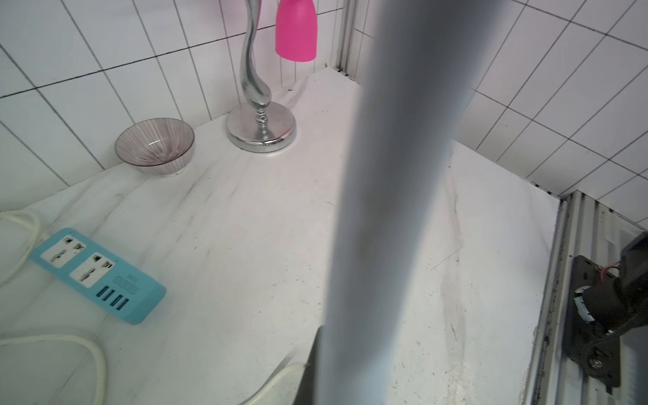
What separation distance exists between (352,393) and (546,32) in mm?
671

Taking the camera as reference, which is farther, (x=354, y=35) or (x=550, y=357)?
(x=354, y=35)

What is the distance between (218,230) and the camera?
1.245 ft

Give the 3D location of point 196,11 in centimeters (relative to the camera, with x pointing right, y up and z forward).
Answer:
(-21.6, 30.4, 41.5)

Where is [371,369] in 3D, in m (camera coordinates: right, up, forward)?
(0.042, -0.137, 0.205)

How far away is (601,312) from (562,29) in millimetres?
466

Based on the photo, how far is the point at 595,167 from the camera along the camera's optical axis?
0.493 m

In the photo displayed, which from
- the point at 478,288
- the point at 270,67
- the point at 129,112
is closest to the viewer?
the point at 478,288

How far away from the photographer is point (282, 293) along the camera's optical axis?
0.337m

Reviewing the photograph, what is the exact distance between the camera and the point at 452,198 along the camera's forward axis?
0.480 m

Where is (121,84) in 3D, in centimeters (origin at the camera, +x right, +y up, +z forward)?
(-32.1, 17.5, 39.2)

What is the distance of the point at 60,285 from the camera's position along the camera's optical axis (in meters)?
0.313

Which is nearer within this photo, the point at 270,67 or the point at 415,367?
the point at 415,367

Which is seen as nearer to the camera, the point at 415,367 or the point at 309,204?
the point at 415,367

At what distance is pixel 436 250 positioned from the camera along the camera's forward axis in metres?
0.406

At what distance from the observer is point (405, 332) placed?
12.84 inches

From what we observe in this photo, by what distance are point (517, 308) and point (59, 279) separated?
2.044ft

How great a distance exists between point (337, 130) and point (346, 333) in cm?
51.6

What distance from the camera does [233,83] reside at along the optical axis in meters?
0.536

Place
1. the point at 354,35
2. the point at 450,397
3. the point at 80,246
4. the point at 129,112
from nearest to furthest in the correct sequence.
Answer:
1. the point at 450,397
2. the point at 80,246
3. the point at 129,112
4. the point at 354,35

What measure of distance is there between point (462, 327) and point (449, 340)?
0.030 meters

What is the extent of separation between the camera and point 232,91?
547mm

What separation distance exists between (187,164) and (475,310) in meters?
0.522
